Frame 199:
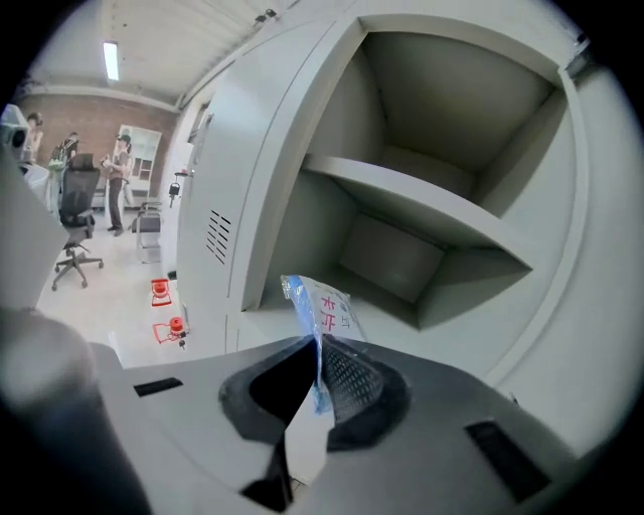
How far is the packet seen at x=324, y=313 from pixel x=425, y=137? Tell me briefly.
Estimated: 471 mm.
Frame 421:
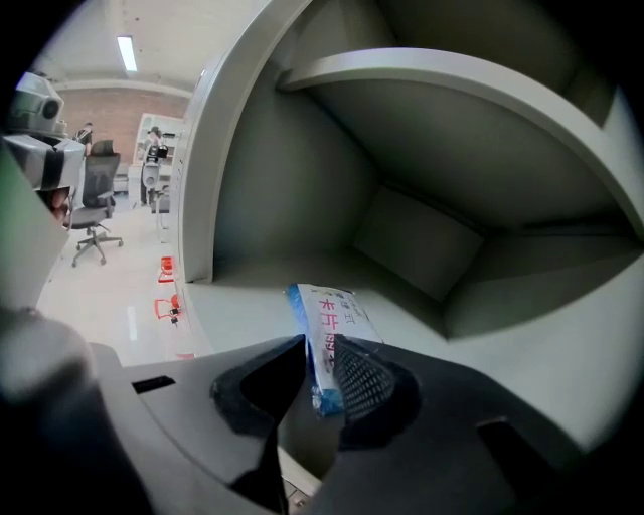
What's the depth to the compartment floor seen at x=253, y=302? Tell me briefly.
About 134 mm.
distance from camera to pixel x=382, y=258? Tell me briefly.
Estimated at 402 mm.
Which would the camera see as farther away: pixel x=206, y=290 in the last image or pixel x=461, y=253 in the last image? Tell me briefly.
The more distant is pixel x=461, y=253 in the last image.
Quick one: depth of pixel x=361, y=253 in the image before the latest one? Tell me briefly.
Somewhere near 505 mm.
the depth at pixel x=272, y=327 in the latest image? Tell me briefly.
I'd estimate 119 mm.
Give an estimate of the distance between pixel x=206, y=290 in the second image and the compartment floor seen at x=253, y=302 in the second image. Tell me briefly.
Around 45 mm, point to point.
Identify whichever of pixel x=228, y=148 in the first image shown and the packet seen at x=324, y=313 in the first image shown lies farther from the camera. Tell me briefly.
I think pixel x=228, y=148 in the first image shown.
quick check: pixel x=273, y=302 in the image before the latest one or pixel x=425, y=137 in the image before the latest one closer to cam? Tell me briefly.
Should be pixel x=273, y=302 in the image before the latest one.
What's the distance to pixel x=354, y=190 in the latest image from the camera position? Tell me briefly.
It's roughly 295 mm from the lens.
